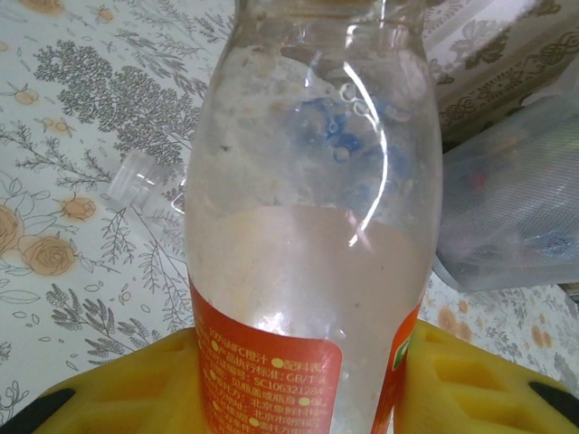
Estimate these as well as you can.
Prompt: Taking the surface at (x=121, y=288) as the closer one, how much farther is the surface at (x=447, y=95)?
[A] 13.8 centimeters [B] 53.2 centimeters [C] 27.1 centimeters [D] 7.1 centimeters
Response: [C] 27.1 centimeters

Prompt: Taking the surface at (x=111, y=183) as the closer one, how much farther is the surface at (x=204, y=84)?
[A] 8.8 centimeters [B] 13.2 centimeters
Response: [A] 8.8 centimeters

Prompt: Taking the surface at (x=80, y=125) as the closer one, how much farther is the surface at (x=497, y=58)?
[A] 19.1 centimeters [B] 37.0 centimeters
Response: [A] 19.1 centimeters

